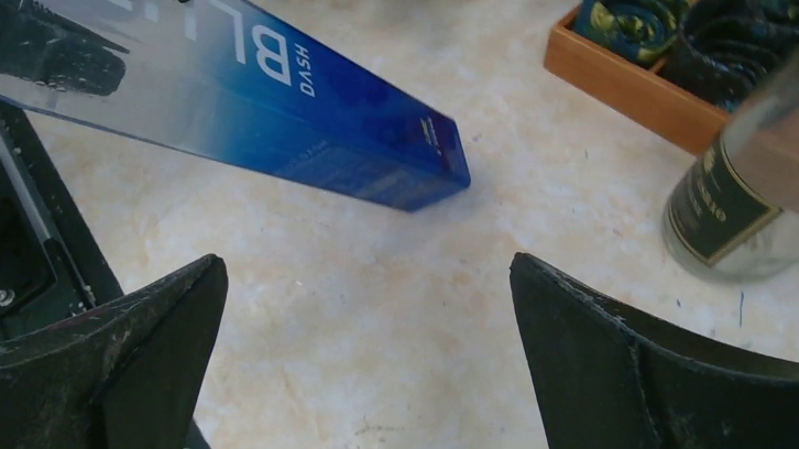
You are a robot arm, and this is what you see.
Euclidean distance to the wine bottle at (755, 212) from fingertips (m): 0.233
